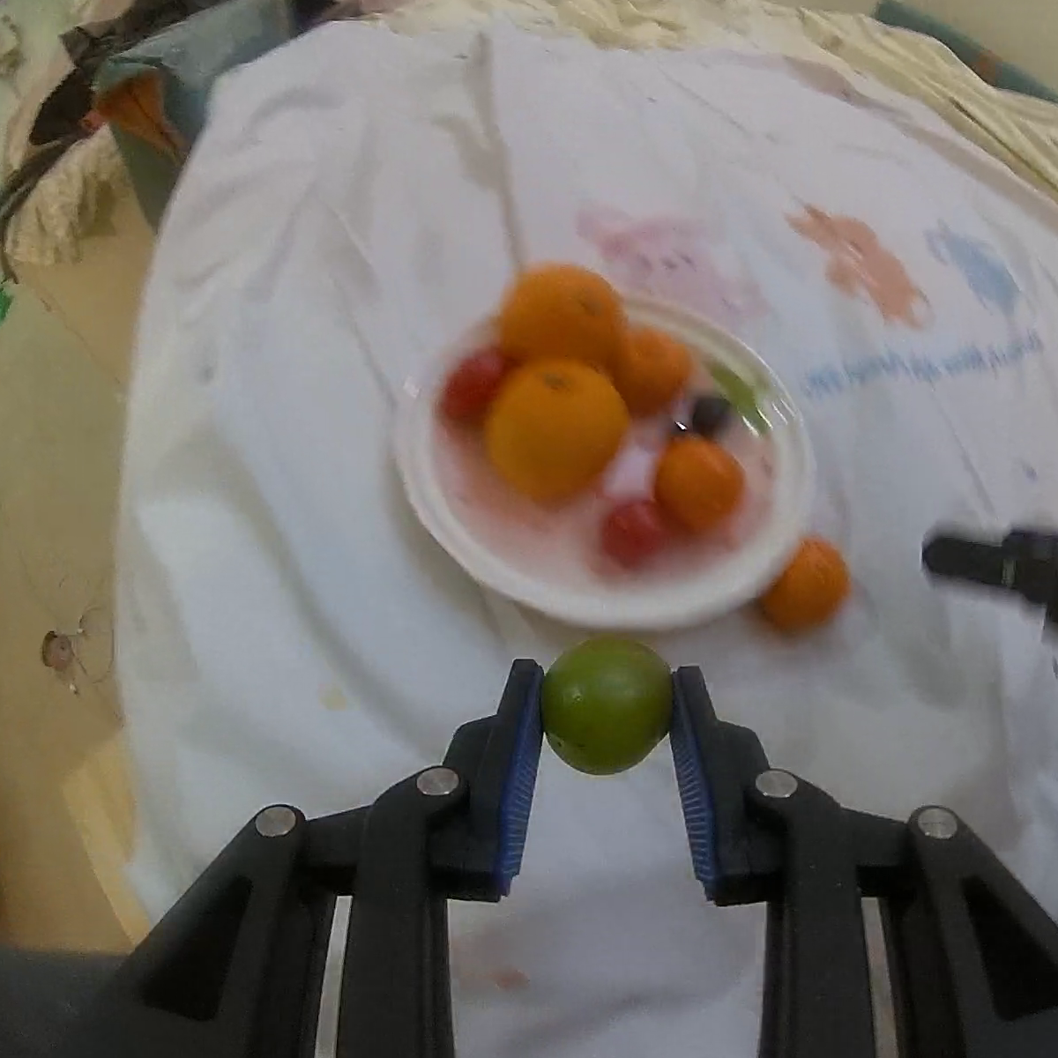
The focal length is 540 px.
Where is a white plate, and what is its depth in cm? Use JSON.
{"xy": [583, 599], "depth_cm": 20.9}
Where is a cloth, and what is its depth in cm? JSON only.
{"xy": [975, 365], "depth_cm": 32.2}
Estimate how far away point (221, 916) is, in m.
0.045
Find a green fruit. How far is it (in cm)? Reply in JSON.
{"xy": [607, 691], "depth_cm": 11.1}
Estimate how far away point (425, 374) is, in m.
0.246
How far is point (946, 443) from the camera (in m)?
0.290
